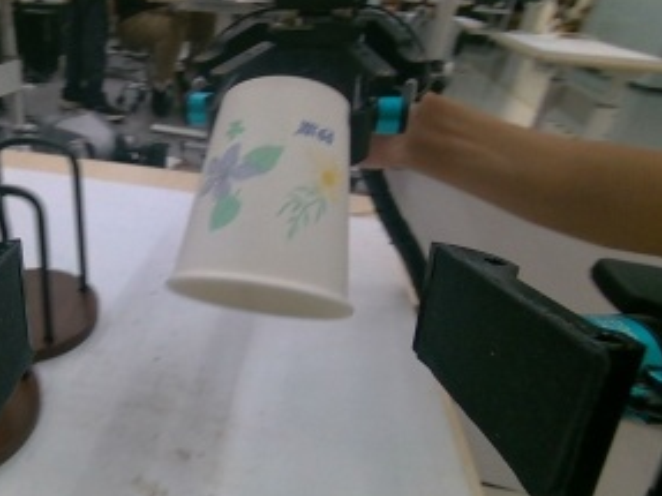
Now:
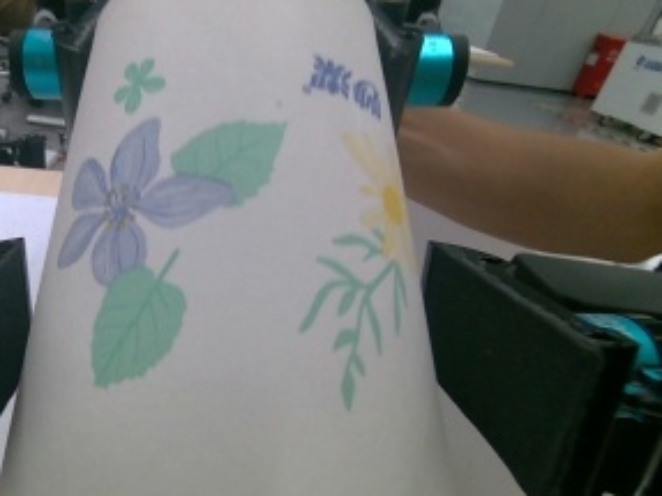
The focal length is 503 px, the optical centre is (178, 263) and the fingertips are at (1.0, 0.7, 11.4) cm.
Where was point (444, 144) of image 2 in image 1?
[493, 150]
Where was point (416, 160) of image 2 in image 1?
[466, 162]
